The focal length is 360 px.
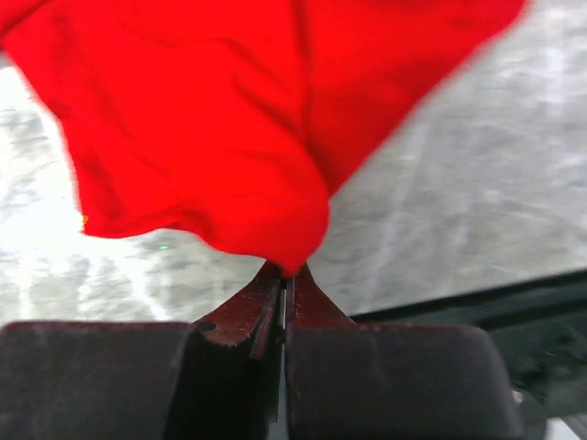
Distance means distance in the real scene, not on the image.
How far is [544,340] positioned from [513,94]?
0.416 ft

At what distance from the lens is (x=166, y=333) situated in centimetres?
3.4

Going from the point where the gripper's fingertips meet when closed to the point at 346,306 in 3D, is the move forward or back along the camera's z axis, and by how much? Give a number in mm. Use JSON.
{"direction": "forward", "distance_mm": 29}

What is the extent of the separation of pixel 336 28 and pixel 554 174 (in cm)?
12.2

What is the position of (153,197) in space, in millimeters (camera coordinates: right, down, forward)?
(-59, -8, 145)

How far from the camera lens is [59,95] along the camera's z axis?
0.132 metres

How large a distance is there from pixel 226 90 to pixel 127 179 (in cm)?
5.2

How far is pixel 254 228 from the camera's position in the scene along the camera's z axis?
151mm

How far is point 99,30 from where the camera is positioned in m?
0.129

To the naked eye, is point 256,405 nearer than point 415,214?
Yes

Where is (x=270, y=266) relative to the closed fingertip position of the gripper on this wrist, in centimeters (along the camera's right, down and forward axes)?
(-0.5, -0.2, -2.3)

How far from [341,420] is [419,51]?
0.146 metres

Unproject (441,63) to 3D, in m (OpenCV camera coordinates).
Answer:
(0.057, -0.062, 0.145)

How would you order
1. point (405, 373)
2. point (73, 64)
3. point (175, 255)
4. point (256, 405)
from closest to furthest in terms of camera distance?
point (405, 373) → point (256, 405) → point (73, 64) → point (175, 255)

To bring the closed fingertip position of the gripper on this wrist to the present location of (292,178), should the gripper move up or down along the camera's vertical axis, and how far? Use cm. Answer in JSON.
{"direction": "up", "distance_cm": 3.5}

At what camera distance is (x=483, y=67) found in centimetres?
15.0

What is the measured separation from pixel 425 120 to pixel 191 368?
0.147m

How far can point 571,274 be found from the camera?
186mm

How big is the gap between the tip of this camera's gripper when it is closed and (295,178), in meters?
0.035

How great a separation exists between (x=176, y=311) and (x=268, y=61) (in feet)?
0.386

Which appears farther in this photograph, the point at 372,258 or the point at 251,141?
the point at 372,258

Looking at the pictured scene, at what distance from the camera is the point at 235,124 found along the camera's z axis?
0.143m

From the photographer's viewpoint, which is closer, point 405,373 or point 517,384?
point 405,373

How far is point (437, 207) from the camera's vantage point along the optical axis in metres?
0.167

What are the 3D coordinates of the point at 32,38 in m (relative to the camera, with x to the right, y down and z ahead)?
(-0.095, -0.063, 0.126)

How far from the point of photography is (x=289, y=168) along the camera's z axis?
14.9 centimetres

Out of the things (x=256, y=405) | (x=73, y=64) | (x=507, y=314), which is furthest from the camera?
(x=507, y=314)
